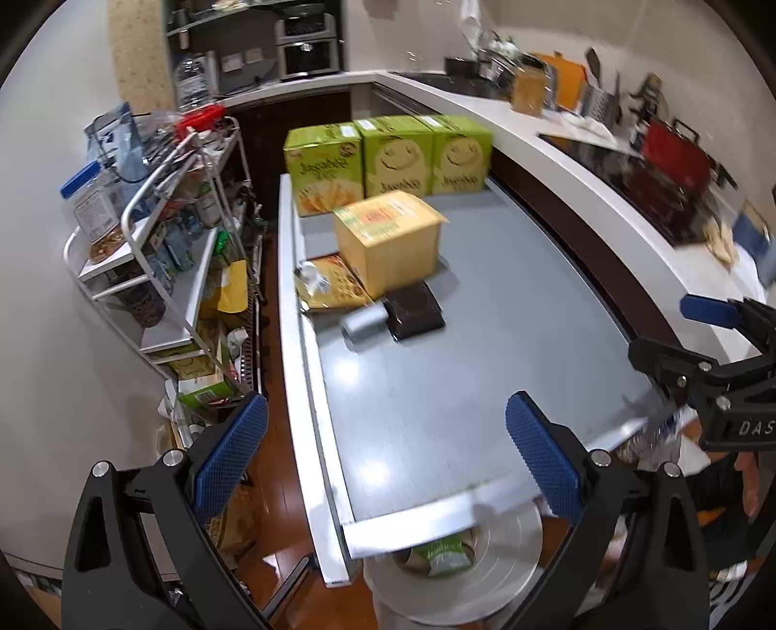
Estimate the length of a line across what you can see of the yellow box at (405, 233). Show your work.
Real span ≈ 11.4 cm
Endpoints: (344, 258), (445, 218)
Apparent span = √((445 - 344)² + (258 - 218)²) = 109 px
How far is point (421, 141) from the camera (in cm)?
37.2
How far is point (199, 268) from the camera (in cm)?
68.8
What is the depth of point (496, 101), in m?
0.58
